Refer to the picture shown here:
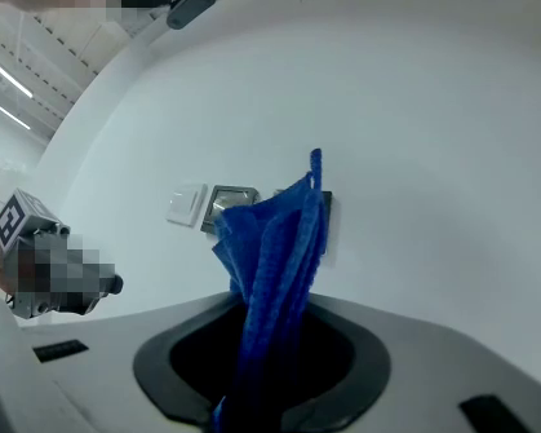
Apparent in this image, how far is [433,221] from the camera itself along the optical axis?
0.186 meters

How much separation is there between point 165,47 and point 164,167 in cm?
129.9

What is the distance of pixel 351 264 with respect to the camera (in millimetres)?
214

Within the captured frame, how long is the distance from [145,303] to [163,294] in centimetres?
6.1

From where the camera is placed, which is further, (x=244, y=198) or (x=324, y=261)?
(x=244, y=198)

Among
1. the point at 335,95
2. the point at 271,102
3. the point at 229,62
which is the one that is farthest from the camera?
the point at 229,62

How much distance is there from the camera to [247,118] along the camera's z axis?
1.255ft

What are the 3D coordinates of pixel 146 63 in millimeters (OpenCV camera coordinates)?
(-963, -1138, 1084)

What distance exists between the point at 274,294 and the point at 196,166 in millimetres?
383

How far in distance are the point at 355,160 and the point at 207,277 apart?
0.935ft

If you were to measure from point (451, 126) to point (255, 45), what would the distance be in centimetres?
60.3

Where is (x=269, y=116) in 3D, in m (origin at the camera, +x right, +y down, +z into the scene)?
(-0.003, -0.197, 0.357)

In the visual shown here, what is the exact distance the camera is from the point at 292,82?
0.364 metres

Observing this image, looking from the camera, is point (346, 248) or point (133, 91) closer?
point (346, 248)

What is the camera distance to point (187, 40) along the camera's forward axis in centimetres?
87.6

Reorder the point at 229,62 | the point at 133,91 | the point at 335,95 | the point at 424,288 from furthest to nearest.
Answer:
the point at 133,91 > the point at 229,62 > the point at 335,95 > the point at 424,288

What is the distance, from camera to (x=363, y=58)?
301mm

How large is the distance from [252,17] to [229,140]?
76.0cm

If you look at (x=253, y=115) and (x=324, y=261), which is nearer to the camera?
(x=324, y=261)

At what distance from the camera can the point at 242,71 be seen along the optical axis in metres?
0.458

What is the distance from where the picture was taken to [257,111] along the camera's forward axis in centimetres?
37.5

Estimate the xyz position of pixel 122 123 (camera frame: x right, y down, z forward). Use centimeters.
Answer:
(-75.8, -45.3, 78.3)

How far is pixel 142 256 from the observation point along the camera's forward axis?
1.266 ft
